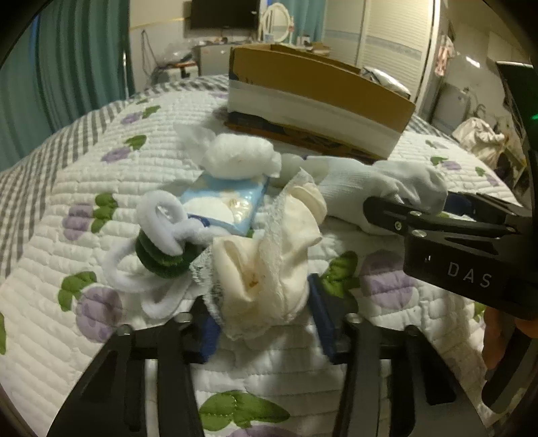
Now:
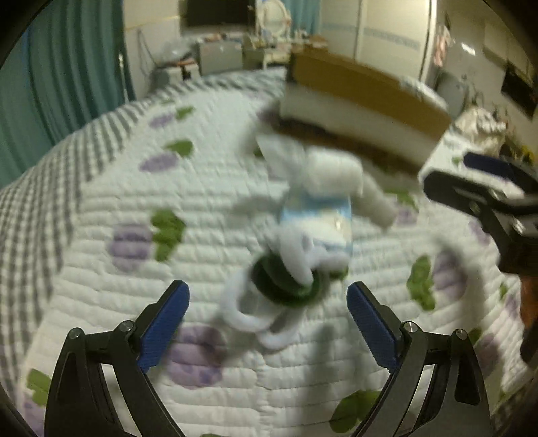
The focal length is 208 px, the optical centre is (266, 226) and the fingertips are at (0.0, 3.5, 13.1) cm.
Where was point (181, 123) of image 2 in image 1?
[144, 120]
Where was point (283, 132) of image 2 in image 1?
[229, 126]
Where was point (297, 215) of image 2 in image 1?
[195, 195]
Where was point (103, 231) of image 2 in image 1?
[63, 208]
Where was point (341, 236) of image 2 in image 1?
[232, 214]
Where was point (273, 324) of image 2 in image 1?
[154, 294]
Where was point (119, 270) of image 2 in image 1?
[66, 239]
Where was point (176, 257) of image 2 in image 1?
[104, 230]
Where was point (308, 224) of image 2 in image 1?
[199, 202]
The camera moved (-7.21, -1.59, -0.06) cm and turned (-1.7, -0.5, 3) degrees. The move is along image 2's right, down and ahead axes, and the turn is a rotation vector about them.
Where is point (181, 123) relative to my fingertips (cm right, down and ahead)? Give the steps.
Same point in image 1: (144, 120)
Lens distortion: too large to triangulate
Estimated depth ≈ 24.0 cm
Right of the camera ≈ -11.6 cm
Down from the camera ≈ -13.9 cm
Offset = (right, down, depth) - fingertips = (-11.6, -13.9, 24.0) - (0.0, 3.5, 13.1) = (-11.6, -17.4, 10.9) cm
Between the fingers? no
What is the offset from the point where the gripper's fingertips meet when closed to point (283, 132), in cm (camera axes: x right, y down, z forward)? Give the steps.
Same point in image 1: (229, 126)
Lens distortion: too large to triangulate
Estimated depth ≈ 24.3 cm
Right of the camera ≈ 2.1 cm
Down from the camera ≈ -11.8 cm
Offset = (right, down, depth) - fingertips = (2.1, -11.8, 24.3) - (0.0, 3.5, 13.1) = (2.1, -15.3, 11.2) cm
Between the fingers? no
